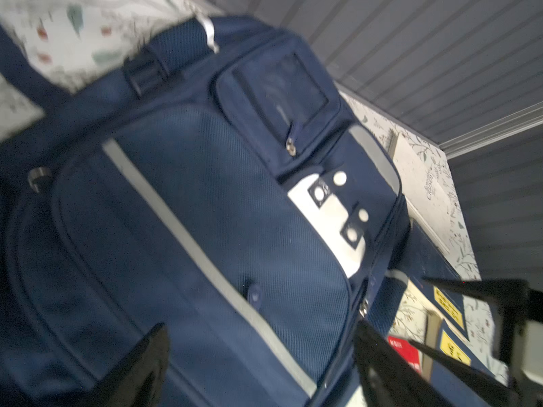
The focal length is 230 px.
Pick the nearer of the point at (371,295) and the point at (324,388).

the point at (324,388)

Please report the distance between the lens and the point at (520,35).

16.5 inches

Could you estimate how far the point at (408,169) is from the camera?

19.3 inches

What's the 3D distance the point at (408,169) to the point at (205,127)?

17.7 inches

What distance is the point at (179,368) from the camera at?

5.4 inches

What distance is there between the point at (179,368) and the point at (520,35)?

26.5 inches

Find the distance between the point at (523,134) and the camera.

24.5 inches

